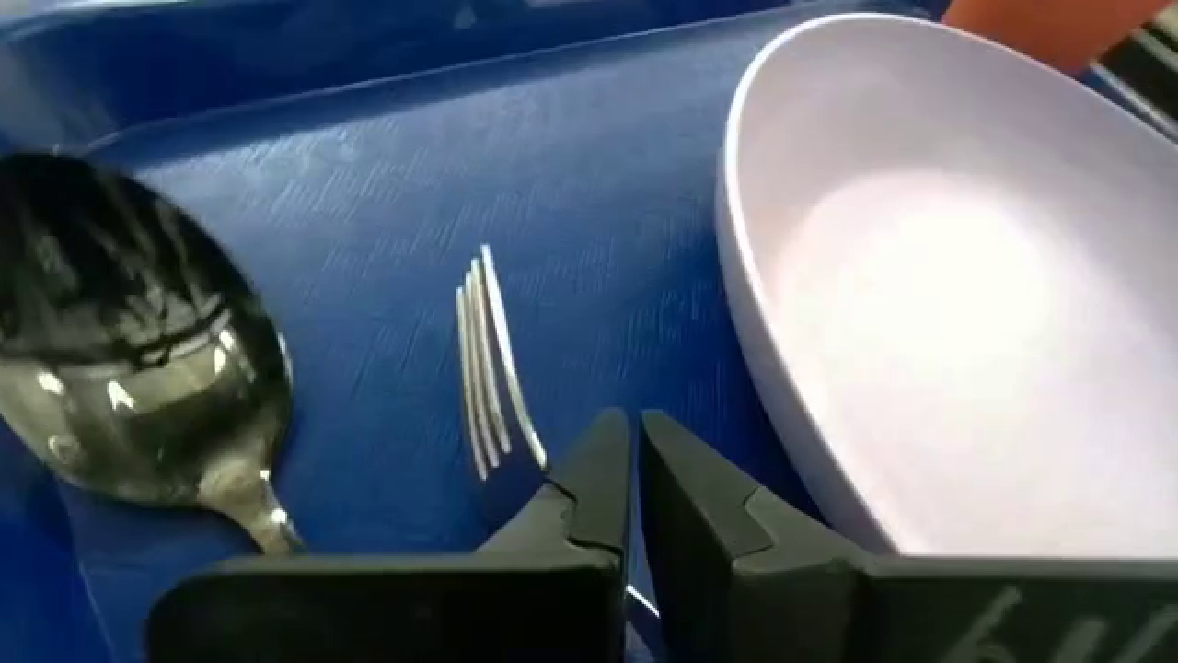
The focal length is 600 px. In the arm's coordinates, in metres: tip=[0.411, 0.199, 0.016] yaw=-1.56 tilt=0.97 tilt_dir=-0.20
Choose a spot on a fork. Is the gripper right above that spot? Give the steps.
Fork: pixel (490, 360)
Where the gripper would land: (612, 480)
Error right in the picture ≈ -0.029 m
Error up in the picture ≈ 0.023 m
Picture right, in the arm's axes = (cos(yaw), sin(yaw)) = (cos(-1.56), sin(-1.56)) = (0.011, -1.000)
Picture up, in the arm's axes = (-sin(yaw), cos(yaw)) = (1.000, 0.011)
Move = error right · picture right + error up · picture up = -0.029 · (0.011, -1.000) + 0.023 · (1.000, 0.011) = (0.023, 0.029) m
Goal = tip + move = (0.411, 0.199) + (0.023, 0.029) = (0.434, 0.228) m
Length of the move = √(0.023² + 0.029²) = 0.037 m
Lined up (within 0.02 m)? 0.037 ≥ 0.02, so no
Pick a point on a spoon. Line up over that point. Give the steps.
Spoon: pixel (137, 376)
Where the gripper would land: (612, 480)
Error right in the picture ≈ -0.086 m
Error up in the picture ≈ 0.002 m
Picture right, in the arm's axes = (cos(yaw), sin(yaw)) = (cos(-1.56), sin(-1.56)) = (0.011, -1.000)
Picture up, in the arm's axes = (-sin(yaw), cos(yaw)) = (1.000, 0.011)
Move = error right · picture right + error up · picture up = -0.086 · (0.011, -1.000) + 0.002 · (1.000, 0.011) = (0.001, 0.086) m
Goal = tip + move = (0.411, 0.199) + (0.001, 0.086) = (0.412, 0.285) m
Length of the move = √(0.001² + 0.086²) = 0.086 m
Lined up before moving (within 0.02 m)? 0.086 ≥ 0.02, so no
